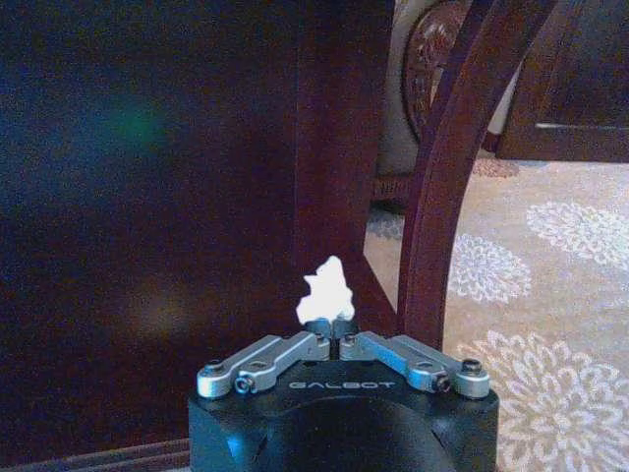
<question>Figure out whether the surface at <249, 132> or the surface at <486, 250> is nearer the camera.</question>
<answer>the surface at <249, 132></answer>
<question>Quick one: how much further out is the surface at <445, 35> than the surface at <111, 222> in millimeters?</question>
<answer>279 mm</answer>
<question>If I'm looking through this camera, how far away is the surface at <92, 80> in millimeters?</question>
<answer>677 mm</answer>
<question>Less than 2000 mm from the camera: is that where the surface at <281, 174> is?</question>
<answer>yes</answer>
